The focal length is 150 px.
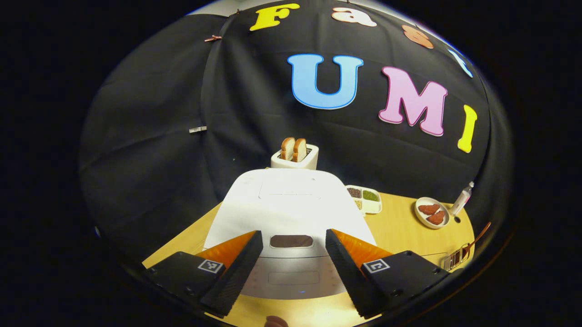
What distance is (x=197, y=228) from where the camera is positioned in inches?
13.31

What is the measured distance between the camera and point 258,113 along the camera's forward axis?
24.92 inches

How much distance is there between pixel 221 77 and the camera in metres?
0.580

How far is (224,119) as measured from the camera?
2.245 ft

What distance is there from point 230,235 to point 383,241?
16.15 inches

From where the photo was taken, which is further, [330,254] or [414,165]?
[414,165]

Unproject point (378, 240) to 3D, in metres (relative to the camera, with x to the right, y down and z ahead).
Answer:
(0.252, 0.246, 0.321)

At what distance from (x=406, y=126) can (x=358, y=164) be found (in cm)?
30.0

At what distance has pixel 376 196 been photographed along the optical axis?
1.710 ft

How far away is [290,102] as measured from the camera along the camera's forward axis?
22.62 inches

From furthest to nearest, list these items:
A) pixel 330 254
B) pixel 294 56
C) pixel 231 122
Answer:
pixel 231 122 → pixel 294 56 → pixel 330 254

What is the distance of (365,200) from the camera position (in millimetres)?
508

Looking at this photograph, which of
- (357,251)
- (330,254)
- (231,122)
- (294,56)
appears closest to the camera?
(357,251)

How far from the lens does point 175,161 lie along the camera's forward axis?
0.577m

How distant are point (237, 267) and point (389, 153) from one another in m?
0.669

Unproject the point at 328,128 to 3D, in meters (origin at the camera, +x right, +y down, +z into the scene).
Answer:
(0.150, -0.185, 0.578)

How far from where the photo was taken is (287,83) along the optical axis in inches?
21.25

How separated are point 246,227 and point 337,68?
676 millimetres

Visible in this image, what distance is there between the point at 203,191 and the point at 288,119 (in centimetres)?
69.1

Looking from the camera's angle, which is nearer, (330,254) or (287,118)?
(330,254)

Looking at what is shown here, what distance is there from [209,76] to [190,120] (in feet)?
0.999

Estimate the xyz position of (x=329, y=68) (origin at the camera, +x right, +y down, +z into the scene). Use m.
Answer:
(0.156, -0.468, 0.464)

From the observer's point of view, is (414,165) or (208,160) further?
(208,160)
